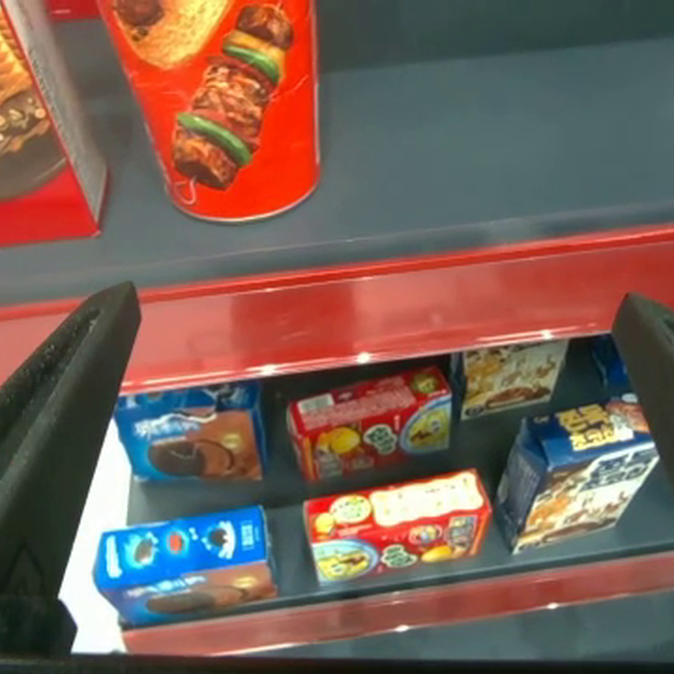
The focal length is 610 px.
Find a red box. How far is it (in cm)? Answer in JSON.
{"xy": [392, 527], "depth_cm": 45.7}
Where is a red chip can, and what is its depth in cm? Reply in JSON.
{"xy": [218, 55], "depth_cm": 18.0}
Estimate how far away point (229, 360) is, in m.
0.222
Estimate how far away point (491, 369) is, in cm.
55.1
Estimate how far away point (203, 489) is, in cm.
55.7
